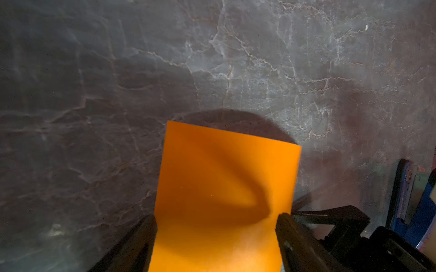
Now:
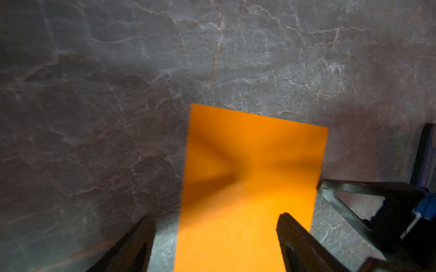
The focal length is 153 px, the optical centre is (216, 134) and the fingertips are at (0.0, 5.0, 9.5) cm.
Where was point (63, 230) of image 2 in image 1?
[67, 265]
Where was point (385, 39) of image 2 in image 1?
[366, 87]
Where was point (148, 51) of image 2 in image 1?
[165, 97]
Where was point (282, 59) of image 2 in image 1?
[280, 103]
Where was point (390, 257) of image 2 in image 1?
out of view
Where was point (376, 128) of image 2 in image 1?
[358, 164]
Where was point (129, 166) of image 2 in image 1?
[137, 201]
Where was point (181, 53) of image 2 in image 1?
[194, 99]
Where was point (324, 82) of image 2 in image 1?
[315, 123]
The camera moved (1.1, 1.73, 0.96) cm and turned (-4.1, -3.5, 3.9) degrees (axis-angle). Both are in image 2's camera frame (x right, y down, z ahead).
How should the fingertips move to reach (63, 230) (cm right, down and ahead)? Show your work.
In image 1: (67, 265)
Lens distortion: small
With the camera's turn undone = (67, 265) rotated by (4.1, 3.5, -3.9) degrees = (99, 249)
Shift in x = 99 - 63 = 36 px
Pixels from centre = 99 - 216 = -117 px
Depth = (focal length * move right - pixels from centre * move ahead) / shift = (153 * 1.1 - (-117) * 0.96) / 36 = (168.3 - (-112.32)) / 36 = 280.62 / 36 = 7.8 cm
Right of the camera ≈ -7.8 cm
Down from the camera ≈ 4.6 cm
From the fingertips = (right, down, depth) - fingertips = (-7.8, 4.6, 7.8) - (0.0, 5.0, 9.5) = (-7.8, -0.4, -1.7) cm
Would closing now pinch that exact spot? no
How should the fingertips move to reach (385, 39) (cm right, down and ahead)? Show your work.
In image 1: (366, 87)
Lens distortion: small, but non-square pixels can throw off triangulation
Estimated depth ≈ 18.1 cm
Right of the camera ≈ 20.1 cm
Down from the camera ≈ -10.6 cm
From the fingertips = (right, down, depth) - fingertips = (20.1, -10.6, 18.1) - (0.0, 5.0, 9.5) = (20.1, -15.6, 8.6) cm
Would closing now pinch that exact spot? no
